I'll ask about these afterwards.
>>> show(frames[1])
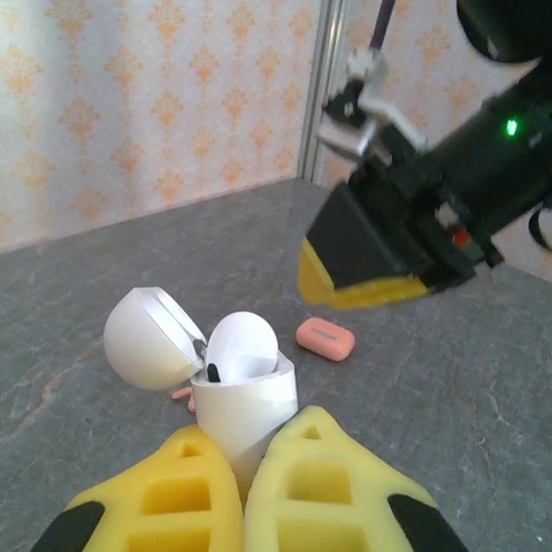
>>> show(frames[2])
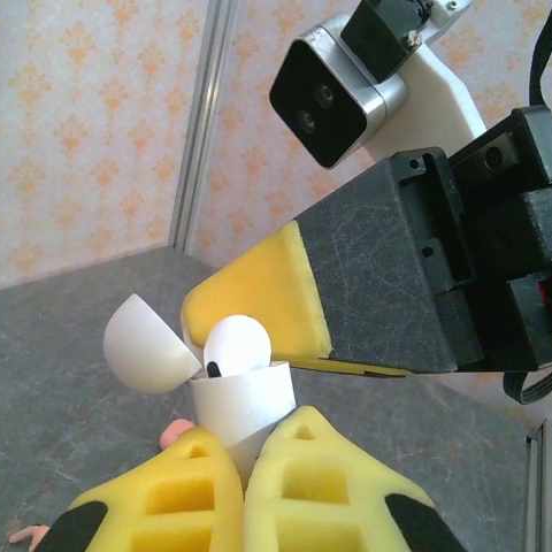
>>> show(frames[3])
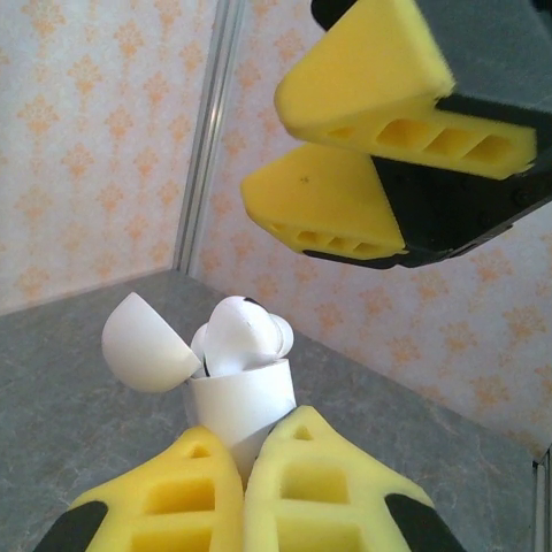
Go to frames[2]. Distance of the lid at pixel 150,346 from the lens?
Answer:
3.3 inches
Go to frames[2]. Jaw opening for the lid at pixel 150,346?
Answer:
0.7 inches
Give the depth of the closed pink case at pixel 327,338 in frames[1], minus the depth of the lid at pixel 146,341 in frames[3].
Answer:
15.3 inches
